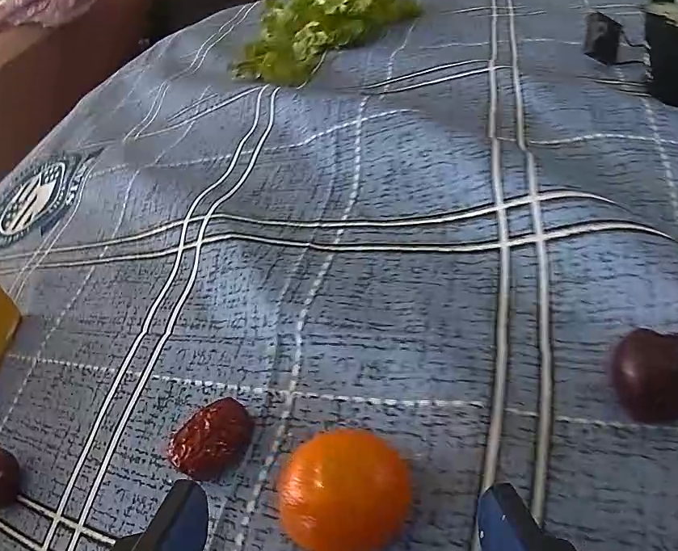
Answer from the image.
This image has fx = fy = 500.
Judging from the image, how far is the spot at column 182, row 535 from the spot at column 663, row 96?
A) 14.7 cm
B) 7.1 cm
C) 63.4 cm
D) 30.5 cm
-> D
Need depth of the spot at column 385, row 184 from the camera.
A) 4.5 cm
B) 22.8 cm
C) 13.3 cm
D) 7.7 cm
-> B
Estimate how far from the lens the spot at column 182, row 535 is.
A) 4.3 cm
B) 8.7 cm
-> B
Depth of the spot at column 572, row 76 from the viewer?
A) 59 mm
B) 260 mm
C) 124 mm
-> B
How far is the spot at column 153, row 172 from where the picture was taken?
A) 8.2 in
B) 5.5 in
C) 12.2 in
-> C
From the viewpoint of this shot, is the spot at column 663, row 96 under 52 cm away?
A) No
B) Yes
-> B
